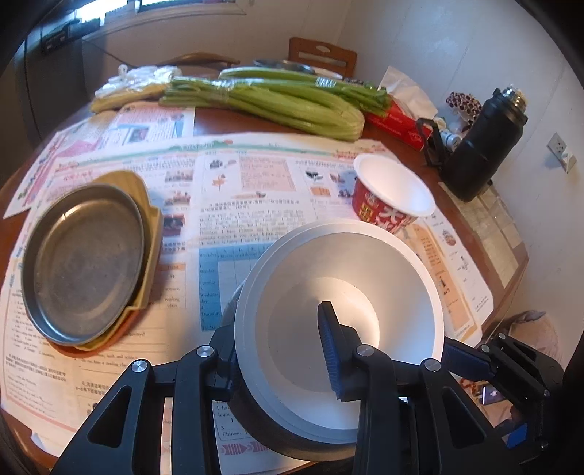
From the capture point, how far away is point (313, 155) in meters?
0.31

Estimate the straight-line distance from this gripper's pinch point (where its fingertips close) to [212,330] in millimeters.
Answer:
67

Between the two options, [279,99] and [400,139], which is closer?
[279,99]

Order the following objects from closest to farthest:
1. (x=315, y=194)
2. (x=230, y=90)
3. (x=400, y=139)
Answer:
(x=315, y=194) < (x=230, y=90) < (x=400, y=139)

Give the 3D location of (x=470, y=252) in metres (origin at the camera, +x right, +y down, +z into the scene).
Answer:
(0.305, 0.004, 0.286)

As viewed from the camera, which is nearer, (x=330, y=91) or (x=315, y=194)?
(x=315, y=194)

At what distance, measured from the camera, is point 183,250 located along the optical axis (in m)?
0.19

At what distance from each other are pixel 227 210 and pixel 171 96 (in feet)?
1.11

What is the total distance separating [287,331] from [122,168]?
0.936ft

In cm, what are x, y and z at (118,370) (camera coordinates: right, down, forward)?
(-13.0, 9.3, 11.8)

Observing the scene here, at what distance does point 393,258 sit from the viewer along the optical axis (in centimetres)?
12.3

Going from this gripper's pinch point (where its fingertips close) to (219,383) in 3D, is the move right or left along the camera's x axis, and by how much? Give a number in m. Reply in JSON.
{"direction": "left", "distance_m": 0.024}

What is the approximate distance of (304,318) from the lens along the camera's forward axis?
13.8cm

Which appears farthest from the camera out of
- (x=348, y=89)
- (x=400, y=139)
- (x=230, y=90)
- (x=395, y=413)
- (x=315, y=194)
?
(x=400, y=139)

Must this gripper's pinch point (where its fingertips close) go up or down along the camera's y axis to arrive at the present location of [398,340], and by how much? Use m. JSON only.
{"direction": "down", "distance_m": 0.021}

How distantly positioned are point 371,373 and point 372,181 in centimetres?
23.8

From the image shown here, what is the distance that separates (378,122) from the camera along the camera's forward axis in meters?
0.43

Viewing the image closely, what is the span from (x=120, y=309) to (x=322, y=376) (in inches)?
5.31

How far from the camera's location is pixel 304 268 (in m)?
0.13

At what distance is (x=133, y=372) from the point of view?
0.06m

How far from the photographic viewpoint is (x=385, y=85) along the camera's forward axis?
384 mm

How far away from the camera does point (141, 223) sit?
0.465 feet

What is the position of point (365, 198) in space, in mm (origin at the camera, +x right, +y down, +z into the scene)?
(83, -55, 226)

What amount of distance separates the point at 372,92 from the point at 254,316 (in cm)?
44.0

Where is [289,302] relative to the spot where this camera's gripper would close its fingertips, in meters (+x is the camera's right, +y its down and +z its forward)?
(0.001, -0.002, 0.007)

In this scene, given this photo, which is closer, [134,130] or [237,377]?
[237,377]

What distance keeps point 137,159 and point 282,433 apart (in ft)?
1.09
